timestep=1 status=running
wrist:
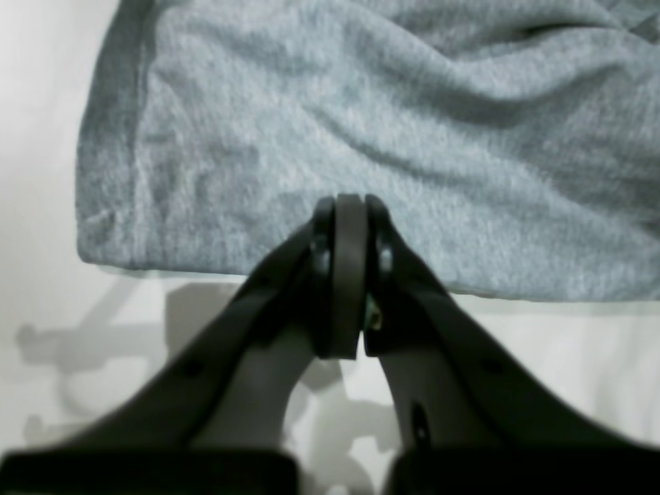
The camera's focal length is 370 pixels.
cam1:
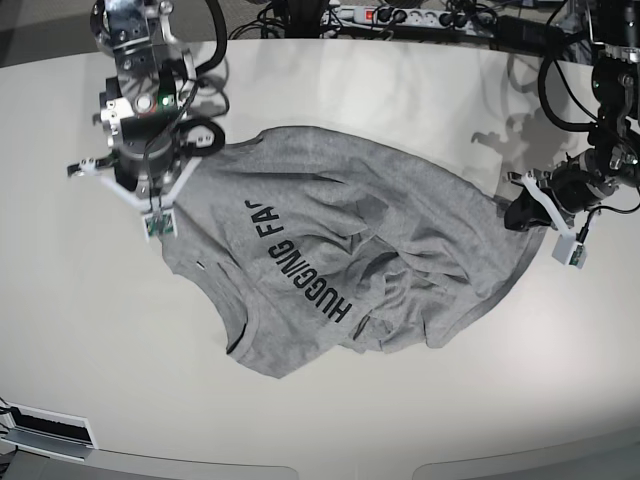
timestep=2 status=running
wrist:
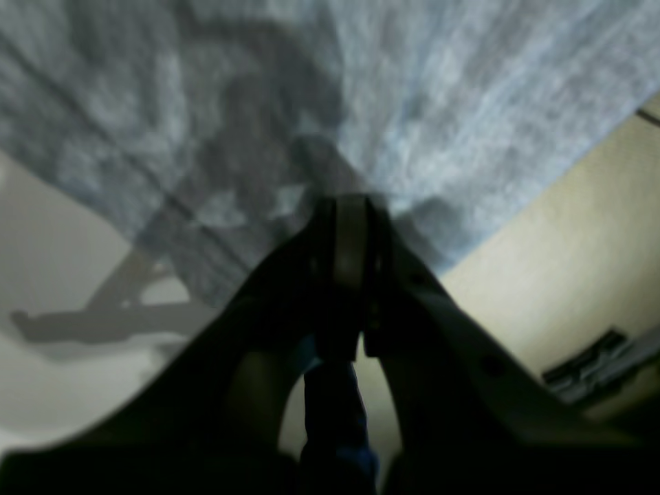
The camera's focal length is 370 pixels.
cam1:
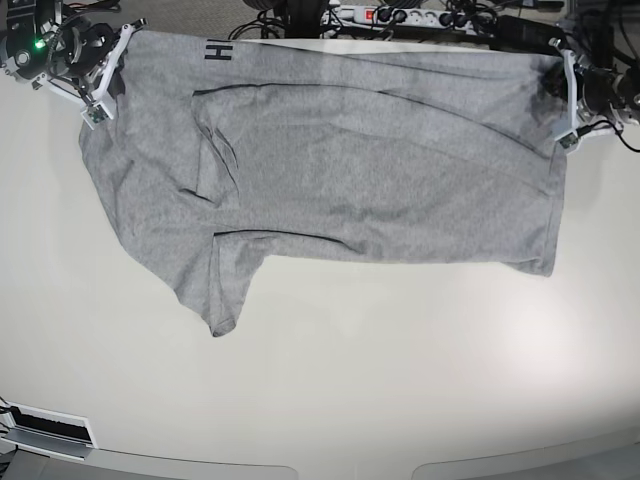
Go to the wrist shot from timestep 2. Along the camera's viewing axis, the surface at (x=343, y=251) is 98 mm out.
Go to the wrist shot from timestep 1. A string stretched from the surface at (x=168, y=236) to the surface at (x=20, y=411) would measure 81 mm.
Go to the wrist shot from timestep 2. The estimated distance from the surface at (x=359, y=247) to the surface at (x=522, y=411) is 54 mm.
